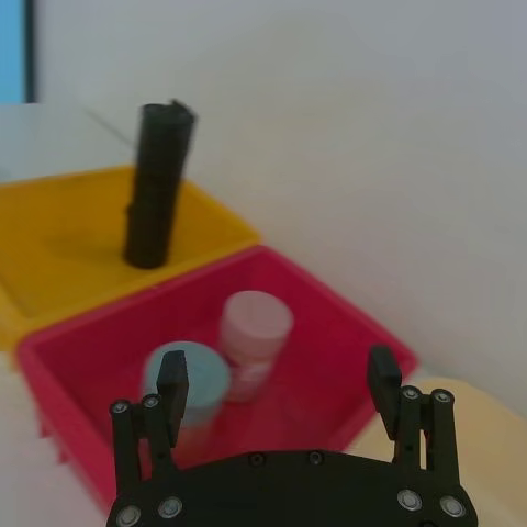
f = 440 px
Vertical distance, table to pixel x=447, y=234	11.7 cm
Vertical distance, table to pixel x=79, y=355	3.9 cm
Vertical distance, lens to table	29.1 cm
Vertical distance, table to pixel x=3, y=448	0.0 cm
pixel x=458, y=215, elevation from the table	13.8 cm
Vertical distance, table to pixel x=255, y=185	5.0 cm
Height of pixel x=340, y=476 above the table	20.5 cm
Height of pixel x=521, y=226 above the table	15.5 cm
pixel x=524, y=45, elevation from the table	27.8 cm
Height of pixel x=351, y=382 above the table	0.0 cm
